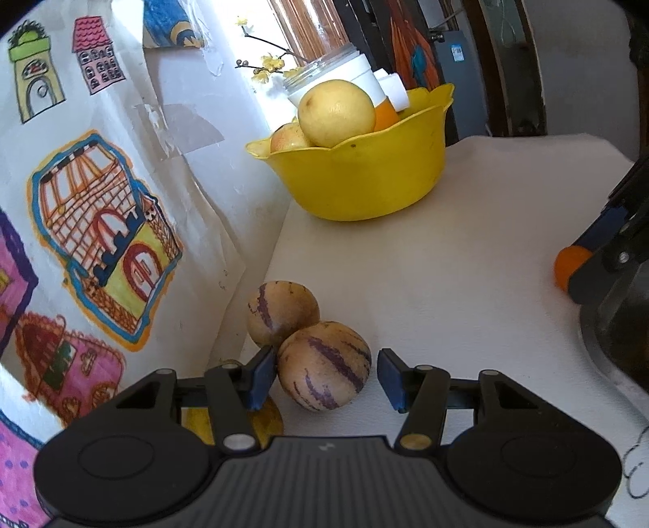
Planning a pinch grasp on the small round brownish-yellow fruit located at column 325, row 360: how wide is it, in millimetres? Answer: 45 millimetres
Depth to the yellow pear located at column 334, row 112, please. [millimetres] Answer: 181 millimetres
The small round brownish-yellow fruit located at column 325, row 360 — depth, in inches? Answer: 5.3 inches
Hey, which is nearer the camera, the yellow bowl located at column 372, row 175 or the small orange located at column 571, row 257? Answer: The small orange
